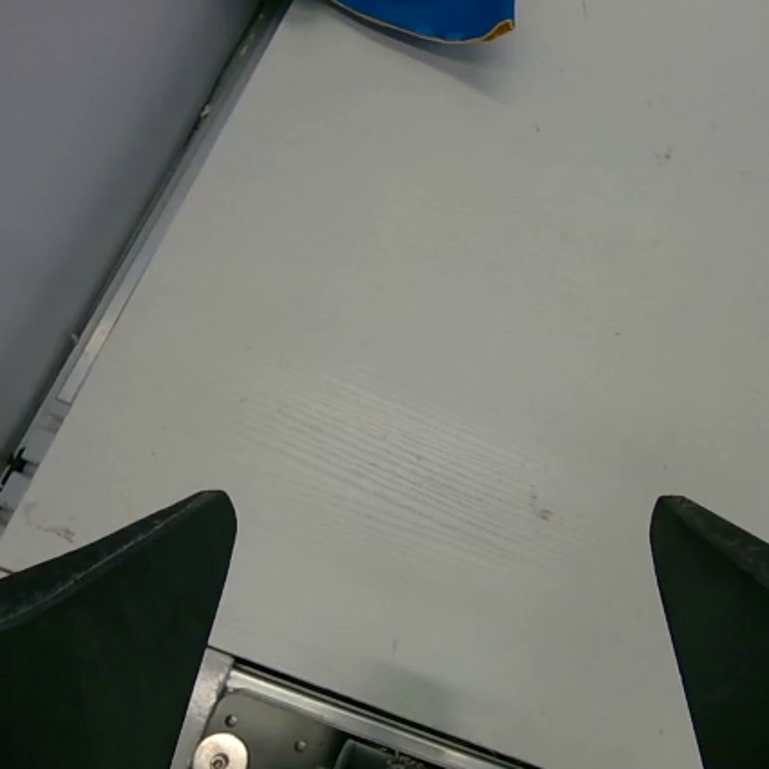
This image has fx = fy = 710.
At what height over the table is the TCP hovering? 27.5cm
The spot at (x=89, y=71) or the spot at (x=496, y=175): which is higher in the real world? The spot at (x=89, y=71)
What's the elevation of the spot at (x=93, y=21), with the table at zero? 9.1cm
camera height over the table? 42.4cm
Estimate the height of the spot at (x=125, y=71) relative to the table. 4.8cm
